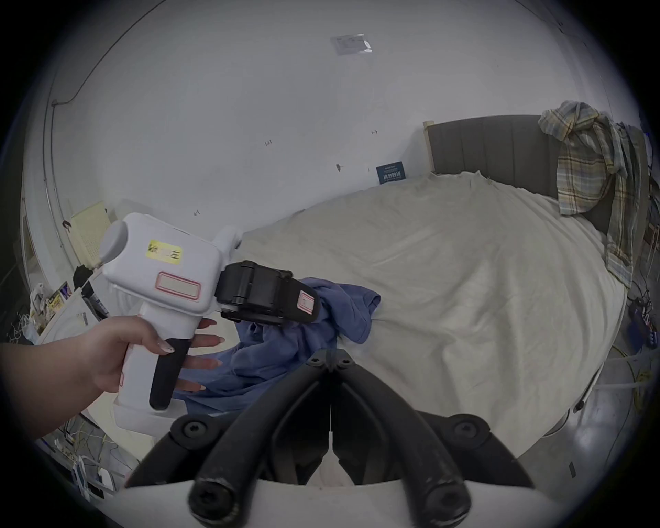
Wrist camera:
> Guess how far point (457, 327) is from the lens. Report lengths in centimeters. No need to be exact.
23cm
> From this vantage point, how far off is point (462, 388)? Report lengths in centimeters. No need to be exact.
16cm
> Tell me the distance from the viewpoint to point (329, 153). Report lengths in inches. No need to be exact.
40in
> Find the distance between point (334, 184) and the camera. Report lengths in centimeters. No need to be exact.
112cm
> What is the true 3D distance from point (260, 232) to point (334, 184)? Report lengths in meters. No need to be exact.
0.53m
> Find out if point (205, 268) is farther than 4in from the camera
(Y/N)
Y
